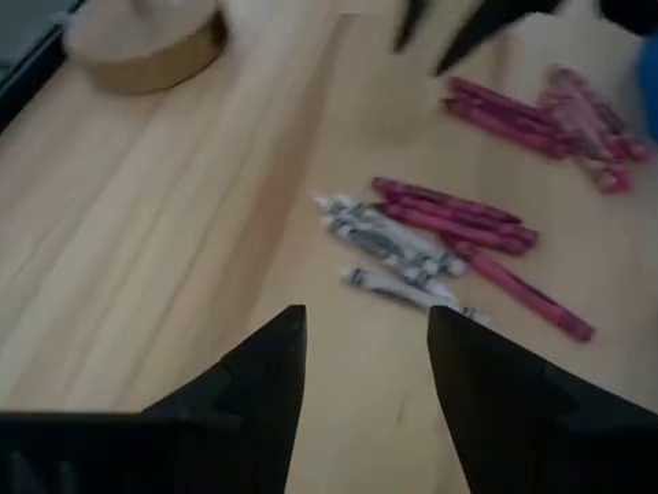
Say how far point (63, 268) is from the crayons at pixel (468, 232). Answer: 253 mm
Given 140 mm, is the crayons at pixel (468, 232) nearer the camera than that? Answer yes or no. Answer: no
I need to know: is point (206, 214) over 500 mm from the camera? Answer yes or no. Answer: no
Note to self: check how much farther point (161, 212) is from the camera than point (573, 203). Answer: 41 mm
Of the two, point (178, 233) and point (333, 41), which is closest to the camera? Answer: point (178, 233)
